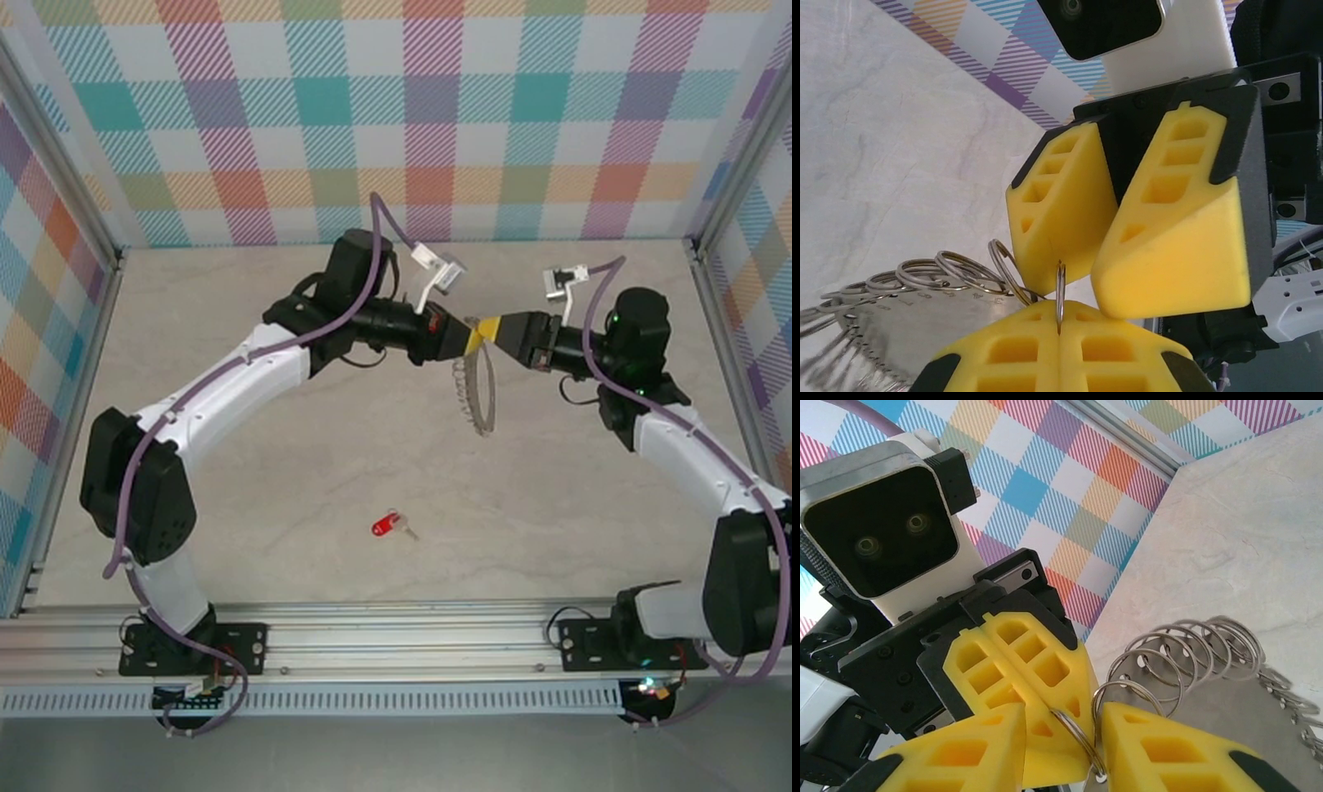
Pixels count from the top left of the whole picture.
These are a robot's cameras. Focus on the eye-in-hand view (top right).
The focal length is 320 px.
est. distance the surface at (x=847, y=266) to the surface at (x=1267, y=47):
14.5 inches
depth diff the surface at (x=1033, y=12) - the surface at (x=1267, y=47):
15.3 inches
the surface at (x=985, y=43) or the surface at (x=1133, y=99) farther away:
The surface at (x=985, y=43)
camera range to the surface at (x=855, y=206):
13.4 inches
distance the surface at (x=985, y=43) to the surface at (x=855, y=206):
15.8 inches
